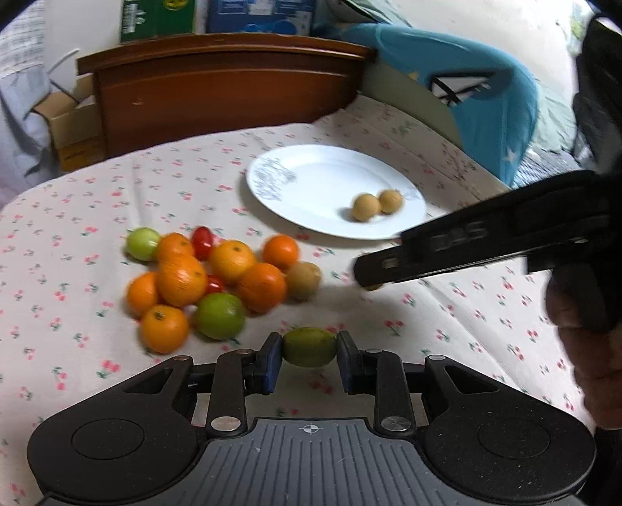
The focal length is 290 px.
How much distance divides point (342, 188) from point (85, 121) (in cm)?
52.0

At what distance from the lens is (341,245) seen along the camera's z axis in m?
0.263

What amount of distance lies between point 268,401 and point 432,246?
123 mm

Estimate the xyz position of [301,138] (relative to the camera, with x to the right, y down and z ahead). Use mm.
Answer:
(-17, -208, 431)

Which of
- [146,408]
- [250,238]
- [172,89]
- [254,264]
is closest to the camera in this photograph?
[146,408]

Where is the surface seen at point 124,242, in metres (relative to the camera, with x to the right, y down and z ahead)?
(-0.170, -0.024, 0.222)

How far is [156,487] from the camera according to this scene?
0.122ft

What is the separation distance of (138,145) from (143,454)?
1.577ft

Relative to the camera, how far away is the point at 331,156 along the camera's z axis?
0.380m

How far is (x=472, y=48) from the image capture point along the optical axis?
9.85 inches

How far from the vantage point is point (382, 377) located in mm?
83

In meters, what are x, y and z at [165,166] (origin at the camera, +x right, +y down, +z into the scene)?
(-0.185, -0.129, 0.317)

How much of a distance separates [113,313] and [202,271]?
0.081 meters

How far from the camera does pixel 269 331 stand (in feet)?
0.620

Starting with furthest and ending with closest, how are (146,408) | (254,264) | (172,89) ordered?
1. (172,89)
2. (254,264)
3. (146,408)

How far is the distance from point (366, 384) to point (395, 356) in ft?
0.050

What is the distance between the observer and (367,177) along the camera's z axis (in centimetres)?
35.8

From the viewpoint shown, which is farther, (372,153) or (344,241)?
(372,153)

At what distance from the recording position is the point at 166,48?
0.281 meters

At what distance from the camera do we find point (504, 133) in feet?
0.856

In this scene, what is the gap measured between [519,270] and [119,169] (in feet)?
1.685

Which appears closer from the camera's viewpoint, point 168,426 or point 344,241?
point 168,426

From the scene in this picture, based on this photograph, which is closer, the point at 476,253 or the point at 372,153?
the point at 476,253
